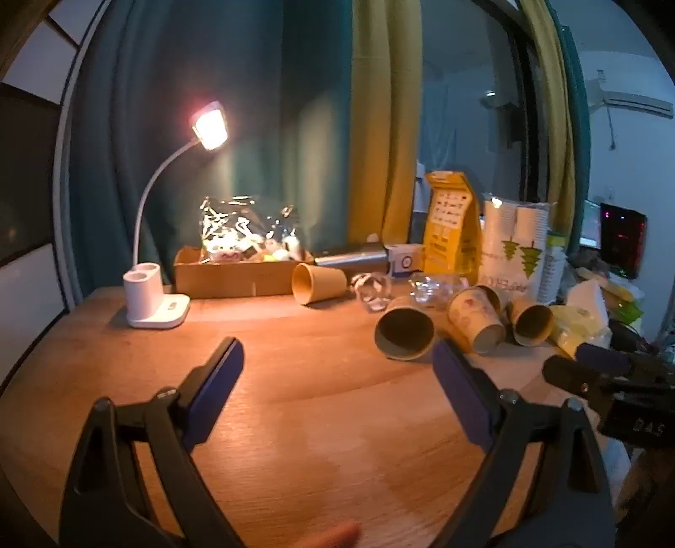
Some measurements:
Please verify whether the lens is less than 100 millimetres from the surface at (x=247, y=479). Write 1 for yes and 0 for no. 0
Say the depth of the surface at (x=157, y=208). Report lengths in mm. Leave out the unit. 401
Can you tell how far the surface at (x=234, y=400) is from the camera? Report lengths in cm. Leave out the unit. 21.2
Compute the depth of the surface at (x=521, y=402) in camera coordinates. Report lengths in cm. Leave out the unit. 6.3
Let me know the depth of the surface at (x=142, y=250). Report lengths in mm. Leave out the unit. 394
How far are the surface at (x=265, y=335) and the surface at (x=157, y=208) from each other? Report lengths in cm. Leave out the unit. 33.3
